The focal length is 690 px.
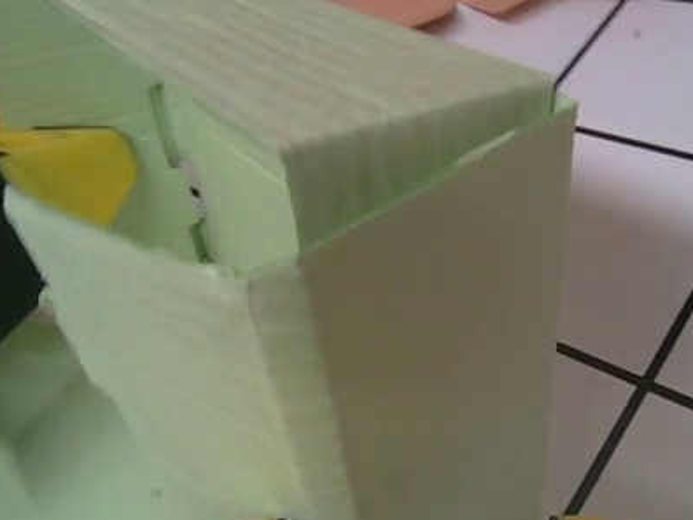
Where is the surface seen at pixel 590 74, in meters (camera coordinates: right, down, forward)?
(0.111, -0.084, 0.311)

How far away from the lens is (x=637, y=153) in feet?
0.891

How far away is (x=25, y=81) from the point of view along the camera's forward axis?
18.5 centimetres

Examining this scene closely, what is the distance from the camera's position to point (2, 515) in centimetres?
25.4

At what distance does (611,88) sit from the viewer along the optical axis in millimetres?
301

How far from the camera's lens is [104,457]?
0.257 meters

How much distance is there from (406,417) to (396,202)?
32 mm

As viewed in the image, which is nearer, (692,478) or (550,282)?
(550,282)

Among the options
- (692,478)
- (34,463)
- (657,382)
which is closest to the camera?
(692,478)

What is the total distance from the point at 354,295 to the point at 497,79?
0.102 feet

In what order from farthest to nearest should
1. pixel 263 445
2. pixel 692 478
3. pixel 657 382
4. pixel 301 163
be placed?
pixel 657 382 → pixel 692 478 → pixel 263 445 → pixel 301 163

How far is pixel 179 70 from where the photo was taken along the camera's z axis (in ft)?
0.282

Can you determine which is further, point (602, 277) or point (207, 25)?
point (602, 277)

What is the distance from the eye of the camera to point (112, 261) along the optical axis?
0.089 m

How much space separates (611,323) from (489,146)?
16.6cm

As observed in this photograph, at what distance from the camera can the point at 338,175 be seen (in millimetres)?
69

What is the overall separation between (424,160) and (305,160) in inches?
0.60

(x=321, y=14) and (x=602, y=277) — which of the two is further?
(x=602, y=277)

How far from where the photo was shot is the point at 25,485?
0.260 metres

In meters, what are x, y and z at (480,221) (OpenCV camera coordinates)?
(0.017, -0.005, 0.085)

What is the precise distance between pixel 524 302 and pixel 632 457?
0.122 meters

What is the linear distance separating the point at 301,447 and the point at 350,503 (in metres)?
0.013

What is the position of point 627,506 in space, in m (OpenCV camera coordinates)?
(0.080, 0.070, 0.186)
